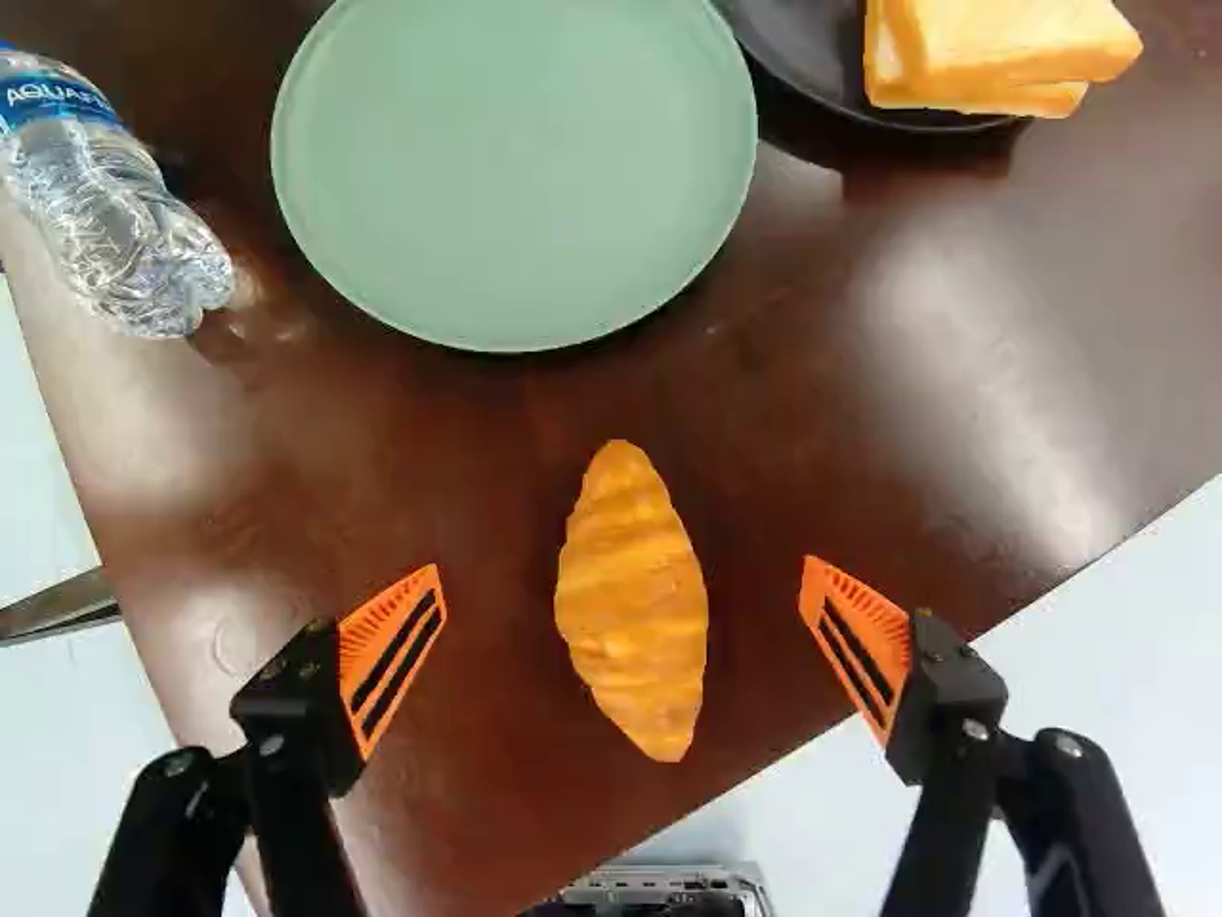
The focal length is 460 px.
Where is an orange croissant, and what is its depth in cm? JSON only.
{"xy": [631, 587], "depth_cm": 18.7}
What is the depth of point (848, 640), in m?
0.146
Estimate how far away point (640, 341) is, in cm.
24.4
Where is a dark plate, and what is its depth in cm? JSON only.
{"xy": [808, 42], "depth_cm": 25.9}
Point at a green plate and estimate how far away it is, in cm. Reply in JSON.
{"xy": [506, 172], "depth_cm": 24.7}
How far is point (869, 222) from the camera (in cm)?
25.2
